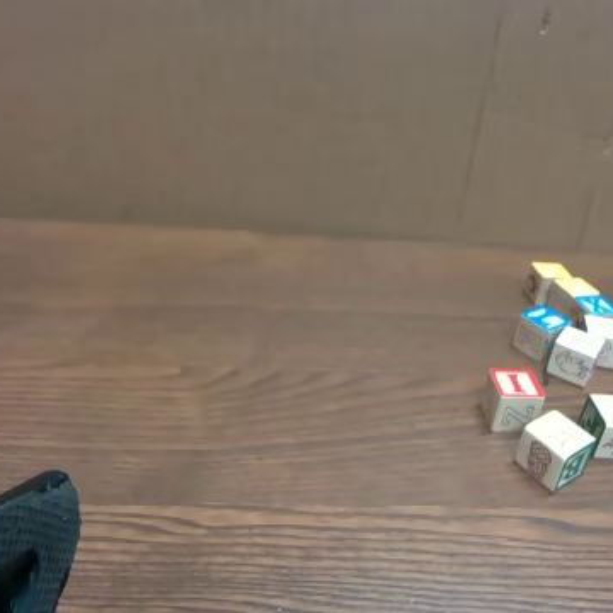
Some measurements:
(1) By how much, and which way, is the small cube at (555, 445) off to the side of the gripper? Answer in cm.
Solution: 11.2 centimetres right
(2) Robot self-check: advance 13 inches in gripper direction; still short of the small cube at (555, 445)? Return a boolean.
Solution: False
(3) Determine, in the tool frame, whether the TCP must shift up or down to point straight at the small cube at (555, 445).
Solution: Down
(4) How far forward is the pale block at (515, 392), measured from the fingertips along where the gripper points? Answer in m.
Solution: Approx. 0.220 metres
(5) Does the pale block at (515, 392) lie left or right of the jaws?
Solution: Right
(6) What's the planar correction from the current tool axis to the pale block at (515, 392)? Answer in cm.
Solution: 9.9 centimetres right; 13.0 centimetres down
